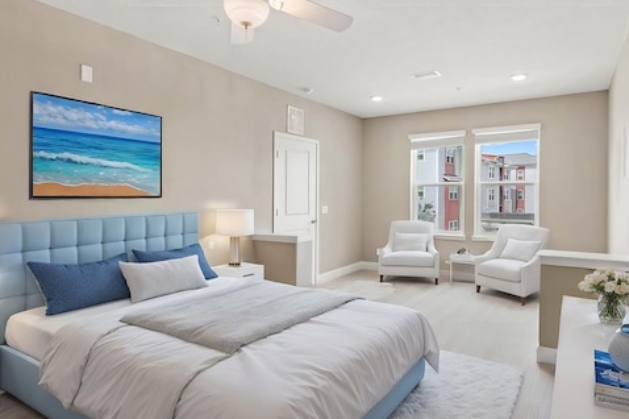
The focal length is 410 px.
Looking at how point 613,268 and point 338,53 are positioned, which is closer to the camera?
point 613,268

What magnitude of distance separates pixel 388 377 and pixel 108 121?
300cm

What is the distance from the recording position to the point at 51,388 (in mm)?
2364

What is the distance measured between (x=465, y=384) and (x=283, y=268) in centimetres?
242

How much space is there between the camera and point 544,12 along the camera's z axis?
2.92 metres

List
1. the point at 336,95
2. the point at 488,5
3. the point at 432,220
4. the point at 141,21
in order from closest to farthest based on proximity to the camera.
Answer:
1. the point at 488,5
2. the point at 141,21
3. the point at 336,95
4. the point at 432,220

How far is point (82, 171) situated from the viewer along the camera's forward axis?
3.41 m

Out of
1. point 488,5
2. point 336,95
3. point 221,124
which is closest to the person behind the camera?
point 488,5

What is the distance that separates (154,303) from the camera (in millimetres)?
2972

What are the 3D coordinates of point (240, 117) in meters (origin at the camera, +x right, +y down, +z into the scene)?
(-0.87, -1.09, 4.83)

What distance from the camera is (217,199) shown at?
460cm

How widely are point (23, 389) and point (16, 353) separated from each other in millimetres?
220

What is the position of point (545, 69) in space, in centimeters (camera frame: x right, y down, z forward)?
(254, -154, 428)

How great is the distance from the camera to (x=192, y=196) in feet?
14.2

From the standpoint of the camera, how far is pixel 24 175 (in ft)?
10.2

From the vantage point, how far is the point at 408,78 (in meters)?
4.73

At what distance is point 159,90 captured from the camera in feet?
13.0

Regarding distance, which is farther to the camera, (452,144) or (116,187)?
(452,144)

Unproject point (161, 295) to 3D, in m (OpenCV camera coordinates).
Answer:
(-1.14, 0.64, 3.21)

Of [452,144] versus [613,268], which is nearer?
[613,268]

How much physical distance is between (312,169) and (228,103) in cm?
179

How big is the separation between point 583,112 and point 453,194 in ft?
7.07

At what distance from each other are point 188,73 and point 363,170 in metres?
3.89
